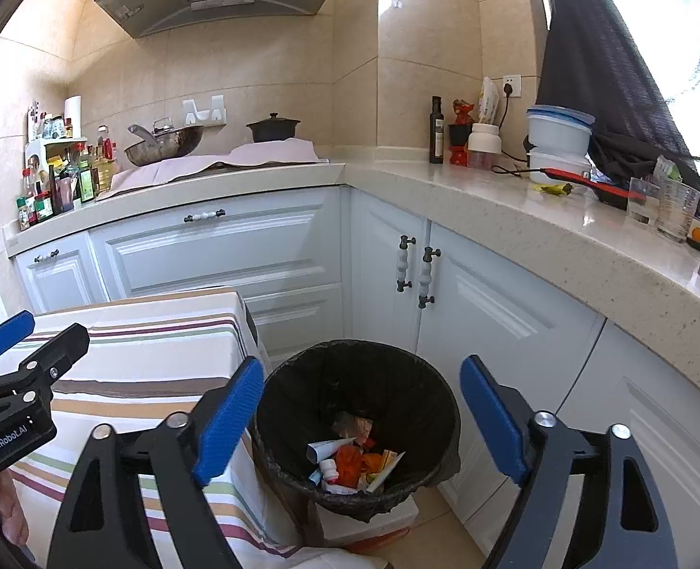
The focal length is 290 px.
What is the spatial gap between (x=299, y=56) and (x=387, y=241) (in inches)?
41.52

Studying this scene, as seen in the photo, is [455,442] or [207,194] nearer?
[455,442]

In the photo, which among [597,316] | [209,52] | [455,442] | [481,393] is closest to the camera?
[481,393]

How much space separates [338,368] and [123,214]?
70.0 cm

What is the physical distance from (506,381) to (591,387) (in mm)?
143

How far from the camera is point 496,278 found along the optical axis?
1.198 ft

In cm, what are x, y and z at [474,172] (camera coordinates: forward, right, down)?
(68.9, 32.7, -29.7)

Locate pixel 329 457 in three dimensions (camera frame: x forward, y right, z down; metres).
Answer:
(0.416, -0.035, 0.278)

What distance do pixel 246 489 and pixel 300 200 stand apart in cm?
72.0

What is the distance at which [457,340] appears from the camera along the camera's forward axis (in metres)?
0.473

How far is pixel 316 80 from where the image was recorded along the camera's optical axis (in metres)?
1.110

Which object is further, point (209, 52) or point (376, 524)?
point (209, 52)

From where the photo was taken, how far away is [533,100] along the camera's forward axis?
0.677 meters

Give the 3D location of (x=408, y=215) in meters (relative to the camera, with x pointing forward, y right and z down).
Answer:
(0.559, 0.113, -0.136)

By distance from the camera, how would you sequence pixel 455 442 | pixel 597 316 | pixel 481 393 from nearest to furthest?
pixel 481 393, pixel 597 316, pixel 455 442

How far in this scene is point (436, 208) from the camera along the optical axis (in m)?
0.426

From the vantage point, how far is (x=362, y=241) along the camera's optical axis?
2.671ft

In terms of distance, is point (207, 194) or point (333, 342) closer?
point (333, 342)

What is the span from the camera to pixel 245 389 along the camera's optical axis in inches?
3.83

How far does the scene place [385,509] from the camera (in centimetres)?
27.9

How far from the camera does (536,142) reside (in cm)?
55.9

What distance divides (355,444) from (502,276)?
1.236 ft

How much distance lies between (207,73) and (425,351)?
1363mm
